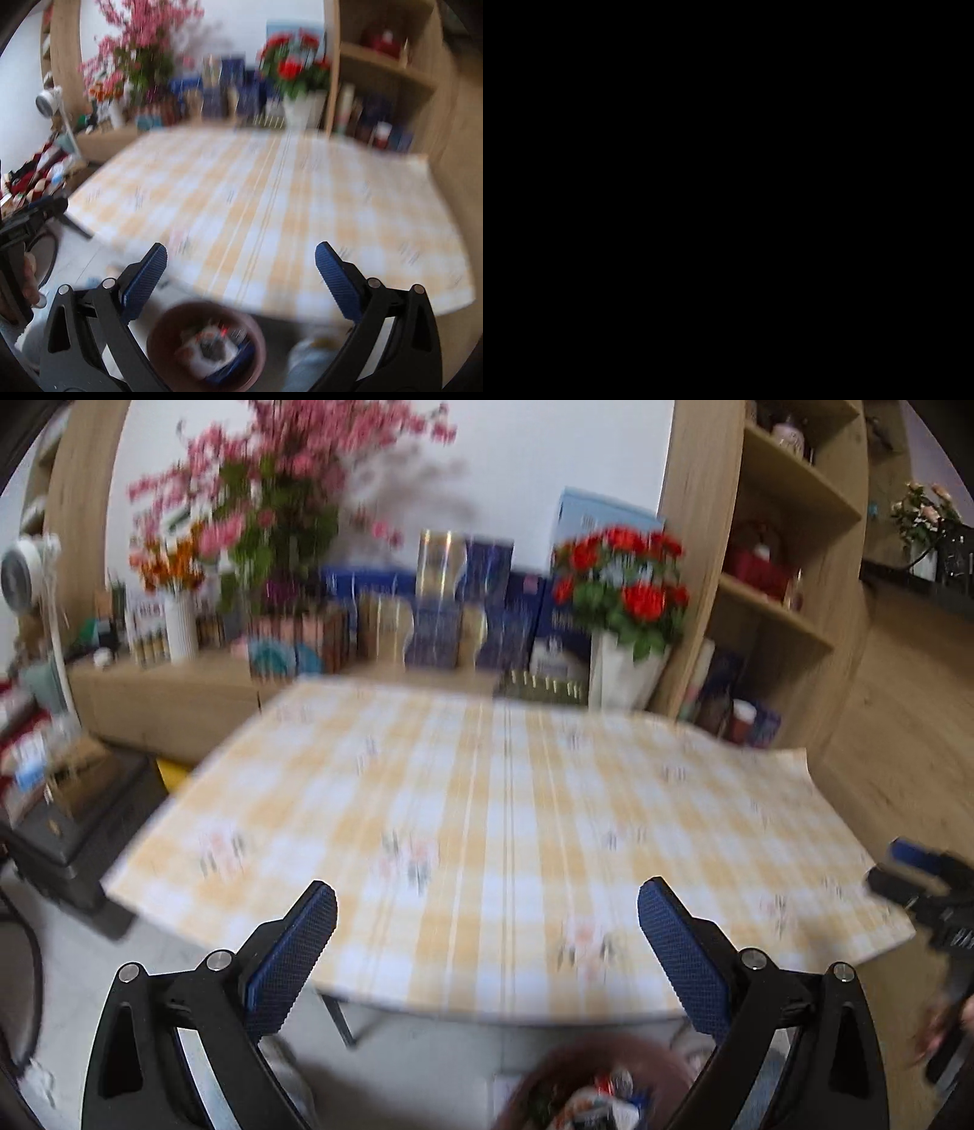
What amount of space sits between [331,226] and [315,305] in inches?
6.27

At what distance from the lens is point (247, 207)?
378 millimetres

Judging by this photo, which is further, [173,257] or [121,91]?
[121,91]

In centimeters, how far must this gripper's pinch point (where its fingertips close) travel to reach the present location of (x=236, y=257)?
17.6

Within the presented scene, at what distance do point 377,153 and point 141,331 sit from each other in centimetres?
119.7

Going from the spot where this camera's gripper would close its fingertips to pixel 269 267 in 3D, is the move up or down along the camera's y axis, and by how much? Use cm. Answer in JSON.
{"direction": "down", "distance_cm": 8.1}

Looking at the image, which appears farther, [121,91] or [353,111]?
[121,91]

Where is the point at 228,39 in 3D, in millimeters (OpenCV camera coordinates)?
(-71, -843, 752)

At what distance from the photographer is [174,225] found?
0.346m

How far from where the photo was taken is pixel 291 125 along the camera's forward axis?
25.85 inches

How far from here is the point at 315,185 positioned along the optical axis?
1.389ft

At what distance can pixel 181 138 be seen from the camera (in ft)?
2.202

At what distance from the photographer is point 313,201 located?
1.256 feet

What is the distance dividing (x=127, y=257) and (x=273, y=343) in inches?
23.63

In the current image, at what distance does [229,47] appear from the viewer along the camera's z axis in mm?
785

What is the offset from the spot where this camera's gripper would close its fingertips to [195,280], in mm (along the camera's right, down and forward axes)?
(-74, 99, 130)

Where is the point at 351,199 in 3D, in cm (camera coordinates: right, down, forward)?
(25.5, 1.4, 38.1)

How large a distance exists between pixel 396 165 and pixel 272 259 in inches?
23.59

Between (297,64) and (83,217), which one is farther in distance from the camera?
(297,64)

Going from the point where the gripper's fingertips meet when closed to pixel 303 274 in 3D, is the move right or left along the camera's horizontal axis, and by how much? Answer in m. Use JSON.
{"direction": "right", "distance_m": 0.096}

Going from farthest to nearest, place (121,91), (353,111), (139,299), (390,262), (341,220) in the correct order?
(121,91)
(353,111)
(341,220)
(390,262)
(139,299)

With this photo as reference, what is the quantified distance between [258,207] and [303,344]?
45.3 cm

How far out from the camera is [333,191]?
40.6 cm

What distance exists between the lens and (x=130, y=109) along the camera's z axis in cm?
111.6

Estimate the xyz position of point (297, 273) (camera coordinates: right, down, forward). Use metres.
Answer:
(0.088, 0.126, 0.261)

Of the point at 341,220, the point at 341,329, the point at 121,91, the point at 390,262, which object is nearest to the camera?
the point at 390,262

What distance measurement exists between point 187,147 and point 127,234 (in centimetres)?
36.9
